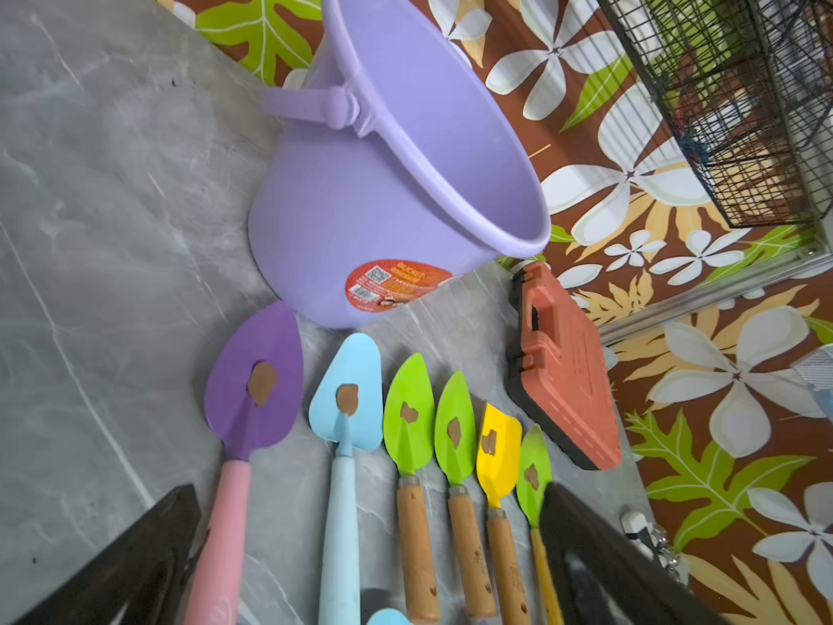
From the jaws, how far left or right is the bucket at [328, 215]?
Left 0.02 meters
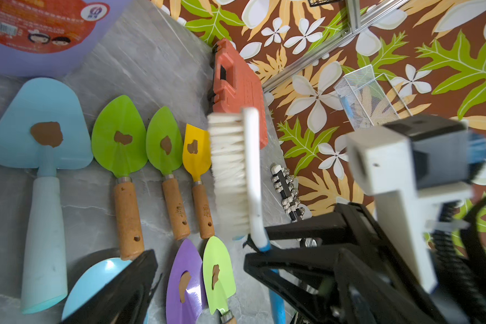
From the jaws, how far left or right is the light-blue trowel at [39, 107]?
Left 0.21 meters
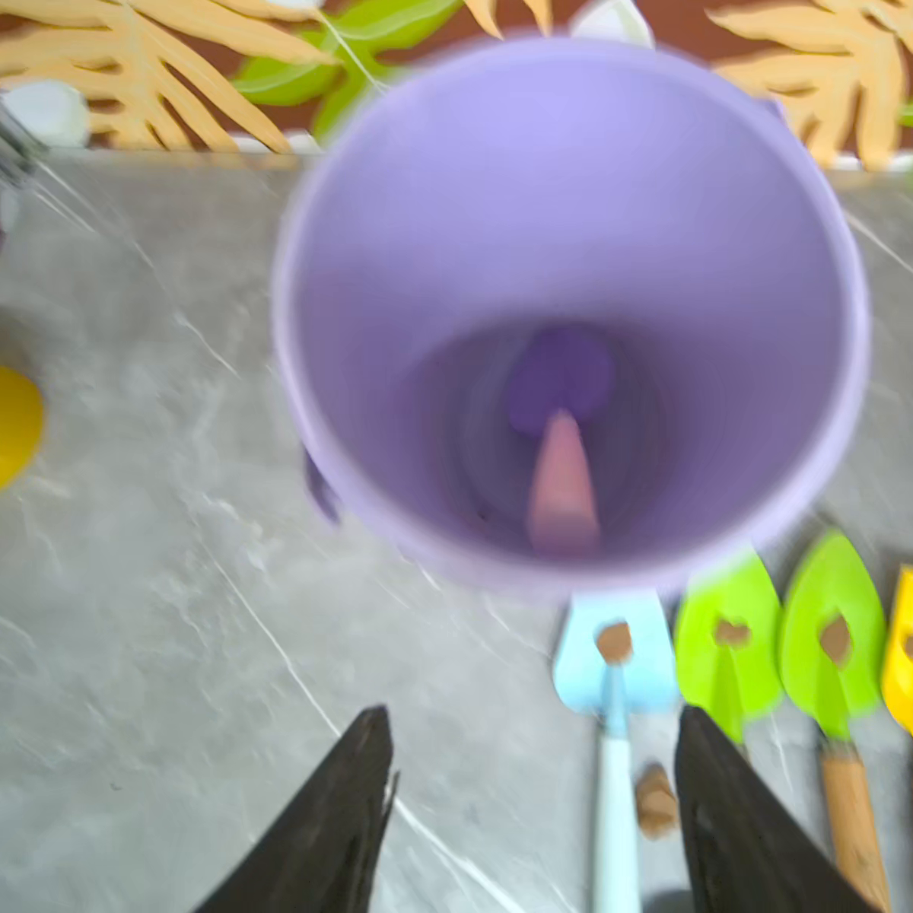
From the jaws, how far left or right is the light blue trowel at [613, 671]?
Right 0.05 meters
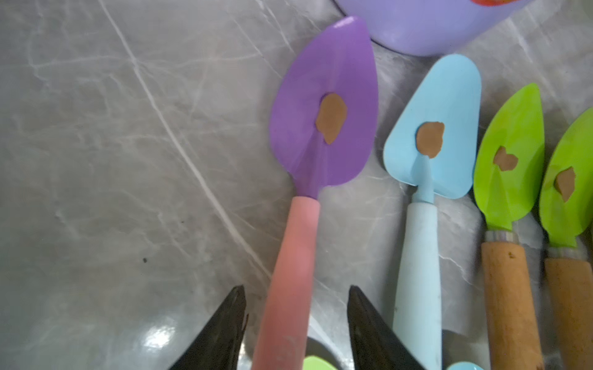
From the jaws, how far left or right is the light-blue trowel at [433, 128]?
Right 0.10 meters
